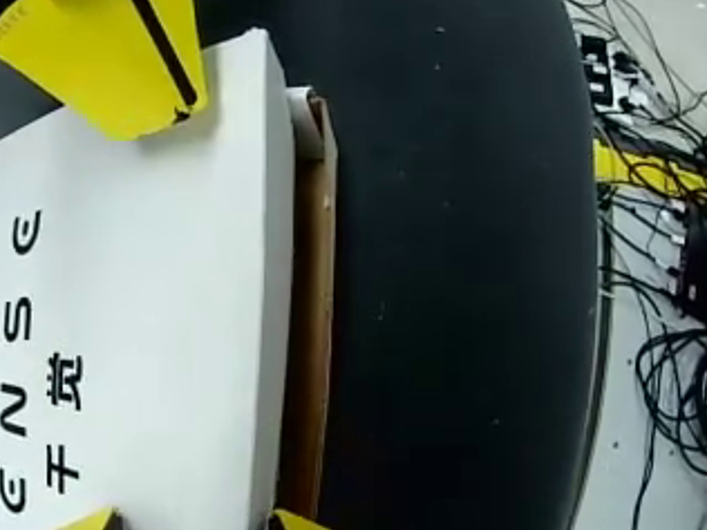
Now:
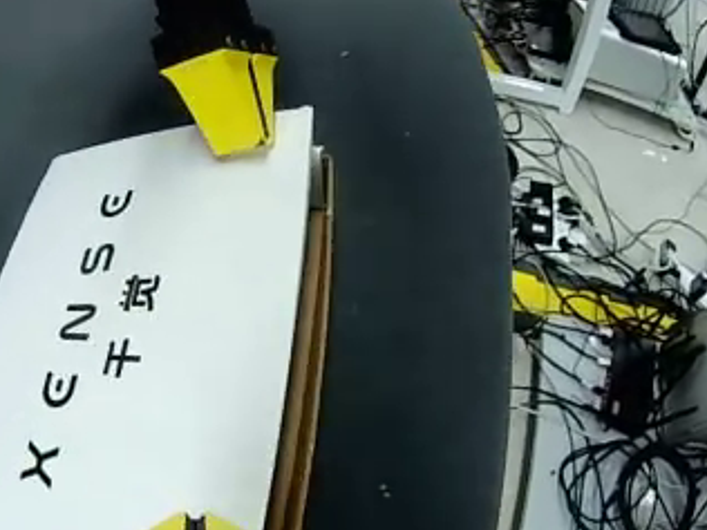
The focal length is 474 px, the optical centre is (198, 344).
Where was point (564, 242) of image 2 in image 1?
[625, 102]
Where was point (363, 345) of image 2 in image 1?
[388, 367]
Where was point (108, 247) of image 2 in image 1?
[25, 302]
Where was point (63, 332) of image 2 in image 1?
[2, 421]
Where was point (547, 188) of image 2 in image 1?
[600, 43]
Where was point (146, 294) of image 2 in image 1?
[65, 391]
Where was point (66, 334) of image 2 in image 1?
[4, 424]
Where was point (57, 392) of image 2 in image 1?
[5, 501]
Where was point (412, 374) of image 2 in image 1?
[454, 405]
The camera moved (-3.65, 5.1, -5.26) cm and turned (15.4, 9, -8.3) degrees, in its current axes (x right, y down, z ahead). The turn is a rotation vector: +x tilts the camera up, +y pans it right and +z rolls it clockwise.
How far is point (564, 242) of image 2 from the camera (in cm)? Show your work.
Same point in image 1: (625, 102)
Lens distortion: too large to triangulate
Depth by eye ≈ 88.2 cm
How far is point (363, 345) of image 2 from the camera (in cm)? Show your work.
Same point in image 1: (388, 367)
Lens distortion: too large to triangulate
Depth by eye ≈ 19.1 cm
